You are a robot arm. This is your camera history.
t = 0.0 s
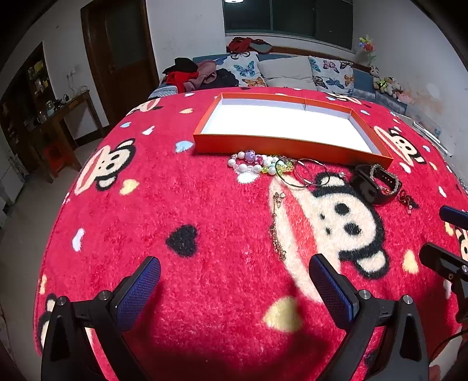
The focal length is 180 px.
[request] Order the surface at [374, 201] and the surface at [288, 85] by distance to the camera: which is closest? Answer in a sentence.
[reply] The surface at [374, 201] is the nearer one.
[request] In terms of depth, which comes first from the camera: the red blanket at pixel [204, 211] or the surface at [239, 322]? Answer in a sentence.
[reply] The surface at [239, 322] is closer.
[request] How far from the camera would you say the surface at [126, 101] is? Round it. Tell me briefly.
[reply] Roughly 175cm from the viewpoint.
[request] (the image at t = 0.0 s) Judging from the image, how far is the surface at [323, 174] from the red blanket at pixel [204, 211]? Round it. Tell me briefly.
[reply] 15cm or so.
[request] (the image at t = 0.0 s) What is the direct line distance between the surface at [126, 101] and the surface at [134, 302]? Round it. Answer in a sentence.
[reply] My estimate is 255cm.
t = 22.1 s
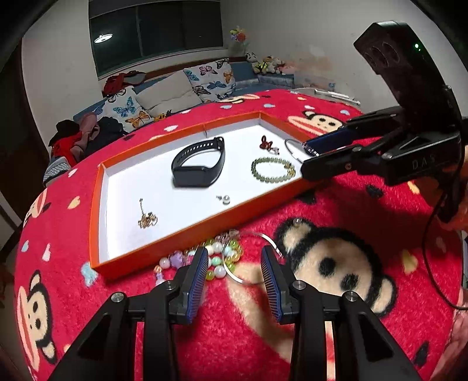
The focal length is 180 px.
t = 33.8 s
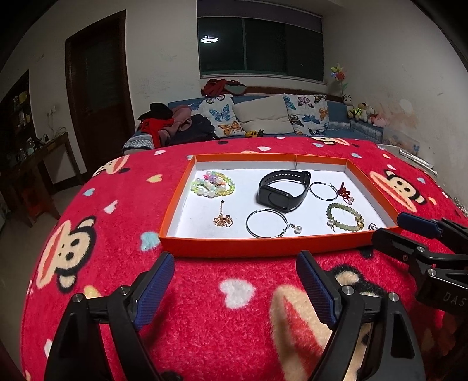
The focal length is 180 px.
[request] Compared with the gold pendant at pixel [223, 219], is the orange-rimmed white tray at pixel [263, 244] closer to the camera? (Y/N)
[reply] Y
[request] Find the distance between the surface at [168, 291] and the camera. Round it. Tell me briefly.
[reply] Depth: 14cm.
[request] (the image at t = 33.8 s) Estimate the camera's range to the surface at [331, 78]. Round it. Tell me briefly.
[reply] Somewhere near 206cm.
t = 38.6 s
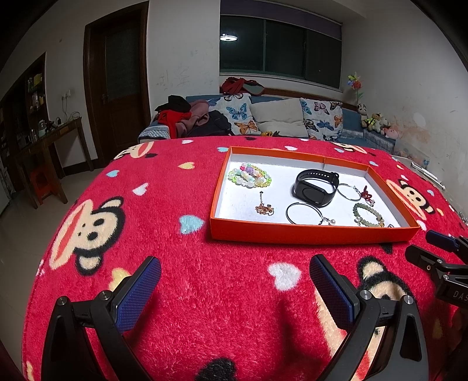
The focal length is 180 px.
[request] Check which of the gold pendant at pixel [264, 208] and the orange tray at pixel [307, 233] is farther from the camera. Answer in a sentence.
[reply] That would be the gold pendant.
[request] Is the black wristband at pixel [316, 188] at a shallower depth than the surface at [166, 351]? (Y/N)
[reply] N
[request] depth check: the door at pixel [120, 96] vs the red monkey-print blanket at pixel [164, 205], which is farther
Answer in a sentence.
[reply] I'd go with the door.
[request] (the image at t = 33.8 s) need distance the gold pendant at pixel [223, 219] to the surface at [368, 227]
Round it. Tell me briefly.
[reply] Close to 20cm.
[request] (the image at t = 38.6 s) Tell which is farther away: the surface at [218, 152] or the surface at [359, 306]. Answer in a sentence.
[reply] I think the surface at [218, 152].
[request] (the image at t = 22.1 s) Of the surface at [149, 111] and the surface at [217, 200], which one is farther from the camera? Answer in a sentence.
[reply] The more distant is the surface at [149, 111].
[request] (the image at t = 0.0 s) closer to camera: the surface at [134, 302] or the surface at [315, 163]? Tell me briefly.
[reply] Should be the surface at [134, 302].
